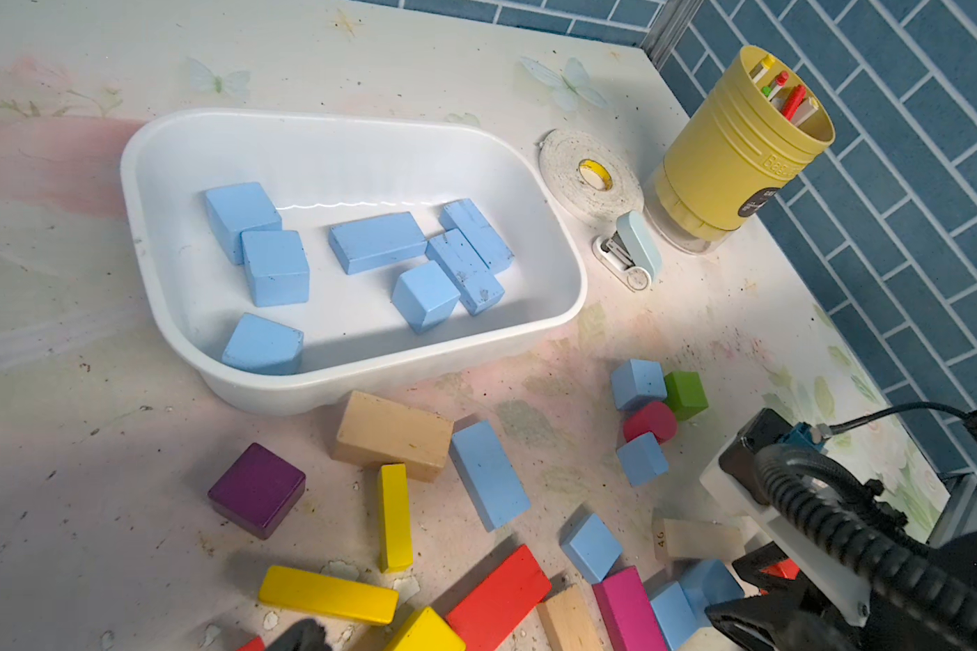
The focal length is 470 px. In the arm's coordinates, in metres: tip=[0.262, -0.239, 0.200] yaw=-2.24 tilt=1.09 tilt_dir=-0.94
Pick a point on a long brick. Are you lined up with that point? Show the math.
Long brick: pixel (488, 472)
Spot straight below the gripper: (394, 649)
Gap right in the picture ≈ 0.044 m
Gap up in the picture ≈ 0.090 m
Picture right, in the arm's axes = (cos(yaw), sin(yaw)) = (cos(-2.24), sin(-2.24)) = (-0.620, -0.784)
Picture up, in the arm's axes = (-sin(yaw), cos(yaw)) = (0.784, -0.620)
Move = gap right × picture right + gap up × picture up = 0.044 × (-0.620, -0.784) + 0.090 × (0.784, -0.620) = (0.043, -0.090) m
Target = tip + move = (0.262, -0.239) + (0.043, -0.090) = (0.305, -0.329) m
Length of the move = √(0.043² + (-0.090)²) = 0.100 m
Lined up (within 0.02 m)? 0.100 ≥ 0.02, so no
